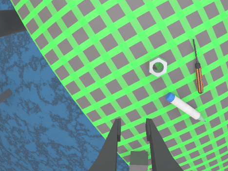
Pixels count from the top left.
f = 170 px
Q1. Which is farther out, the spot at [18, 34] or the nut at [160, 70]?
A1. spot at [18, 34]

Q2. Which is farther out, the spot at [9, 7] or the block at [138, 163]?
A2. spot at [9, 7]

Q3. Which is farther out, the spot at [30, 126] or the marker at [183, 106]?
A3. spot at [30, 126]

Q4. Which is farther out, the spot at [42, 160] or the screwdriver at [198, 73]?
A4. spot at [42, 160]

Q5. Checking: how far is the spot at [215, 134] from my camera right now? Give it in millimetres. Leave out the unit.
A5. 357

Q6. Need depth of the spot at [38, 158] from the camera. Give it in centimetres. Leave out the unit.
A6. 182.9

